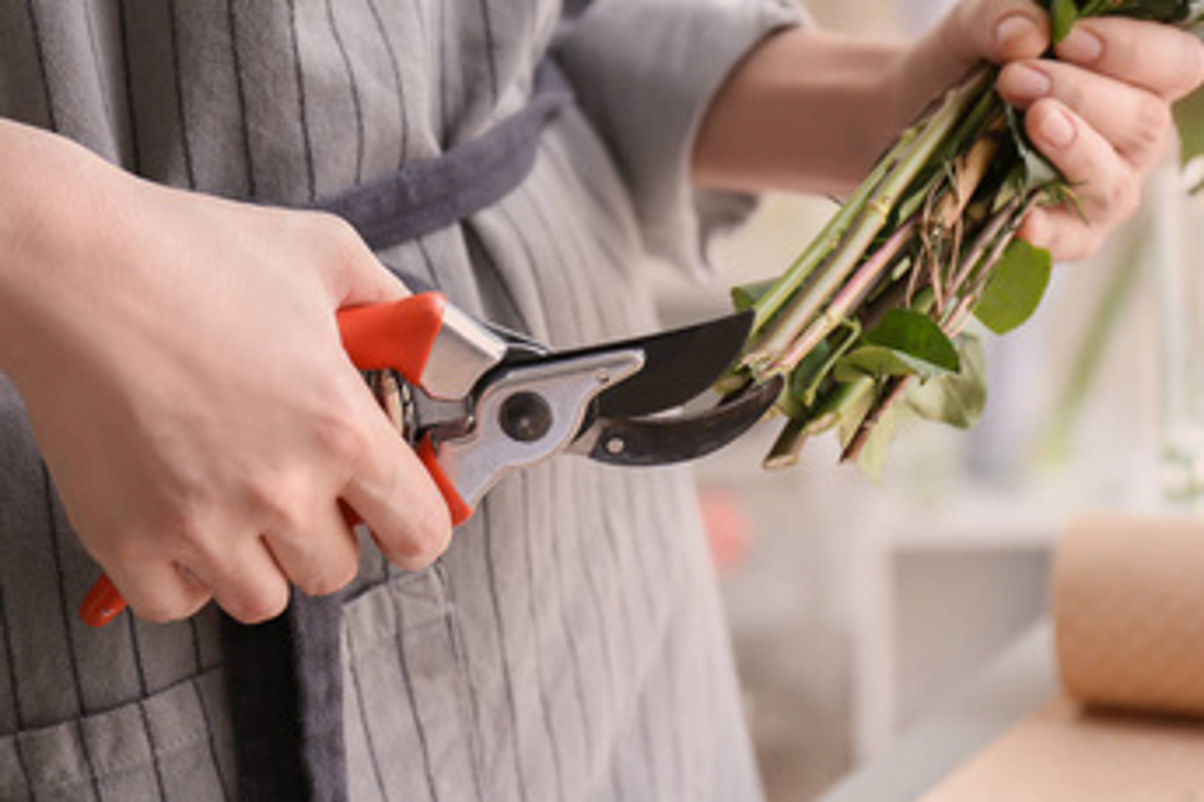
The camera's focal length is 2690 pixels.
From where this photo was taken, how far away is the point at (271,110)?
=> About 810 mm from the camera.
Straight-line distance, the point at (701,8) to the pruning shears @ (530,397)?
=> Around 285 mm, point to point.
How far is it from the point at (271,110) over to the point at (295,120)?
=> Approximately 9 mm.
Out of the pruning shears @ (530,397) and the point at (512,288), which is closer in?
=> That's the pruning shears @ (530,397).
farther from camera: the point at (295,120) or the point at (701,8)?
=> The point at (701,8) sits farther back.
